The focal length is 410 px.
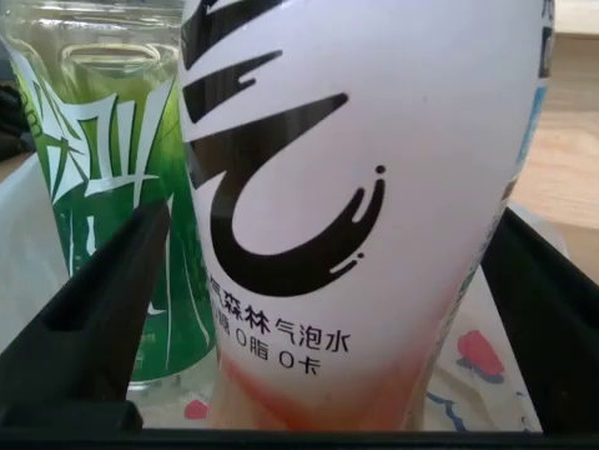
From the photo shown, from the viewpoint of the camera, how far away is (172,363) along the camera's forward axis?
0.570 ft

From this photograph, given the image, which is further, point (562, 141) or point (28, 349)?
point (562, 141)

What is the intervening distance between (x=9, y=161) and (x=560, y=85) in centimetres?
58.6

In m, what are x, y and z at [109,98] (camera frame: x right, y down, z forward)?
(-0.057, -0.038, 0.121)

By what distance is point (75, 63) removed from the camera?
0.376 ft

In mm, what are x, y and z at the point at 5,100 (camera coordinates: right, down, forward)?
(-383, -162, 522)

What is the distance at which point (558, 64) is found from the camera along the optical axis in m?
0.357

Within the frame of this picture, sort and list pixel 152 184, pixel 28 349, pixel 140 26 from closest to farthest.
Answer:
pixel 28 349 < pixel 140 26 < pixel 152 184

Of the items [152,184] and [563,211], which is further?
[563,211]

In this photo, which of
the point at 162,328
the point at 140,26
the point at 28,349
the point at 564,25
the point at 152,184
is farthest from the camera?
the point at 564,25

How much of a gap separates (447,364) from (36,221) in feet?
0.670

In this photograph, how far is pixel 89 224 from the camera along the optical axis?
0.143m

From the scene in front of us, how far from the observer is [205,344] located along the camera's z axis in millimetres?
181

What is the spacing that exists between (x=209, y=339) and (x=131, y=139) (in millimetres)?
96

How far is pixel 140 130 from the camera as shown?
129 millimetres

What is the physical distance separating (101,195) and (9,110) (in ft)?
1.735

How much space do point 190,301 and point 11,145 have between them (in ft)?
1.505

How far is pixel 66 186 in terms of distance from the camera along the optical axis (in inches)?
5.47

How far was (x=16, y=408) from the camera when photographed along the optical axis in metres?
0.060

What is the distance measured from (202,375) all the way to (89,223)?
88 millimetres

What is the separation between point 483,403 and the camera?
0.646 feet

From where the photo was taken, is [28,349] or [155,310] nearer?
[28,349]

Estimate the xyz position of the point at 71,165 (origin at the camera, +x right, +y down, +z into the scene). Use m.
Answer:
(-0.075, -0.020, 0.134)
